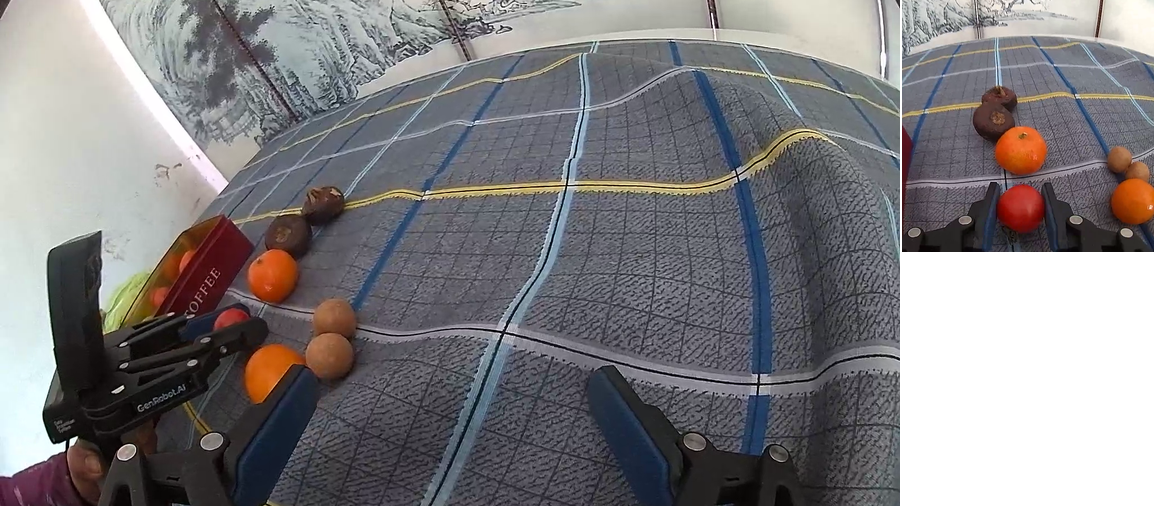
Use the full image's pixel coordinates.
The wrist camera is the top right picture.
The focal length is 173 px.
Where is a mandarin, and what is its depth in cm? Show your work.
Pixel: (1020, 150)
Endpoints: (1001, 136), (1042, 165)
Apparent size = √((1042 - 1001)² + (165 - 136)²) = 50 px
Physical size ≈ 3.9 cm
Depth = focal length · physical size / apparent size = 173 · 3.9 / 50 = 13.5 cm
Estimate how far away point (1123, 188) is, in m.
0.107
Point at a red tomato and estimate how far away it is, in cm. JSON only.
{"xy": [1020, 208], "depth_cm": 9.4}
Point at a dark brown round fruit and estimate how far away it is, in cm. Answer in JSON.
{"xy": [993, 124], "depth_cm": 15.3}
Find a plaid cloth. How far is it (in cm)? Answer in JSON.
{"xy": [1077, 121], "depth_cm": 18.7}
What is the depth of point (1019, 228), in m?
0.093
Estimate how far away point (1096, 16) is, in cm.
52.0
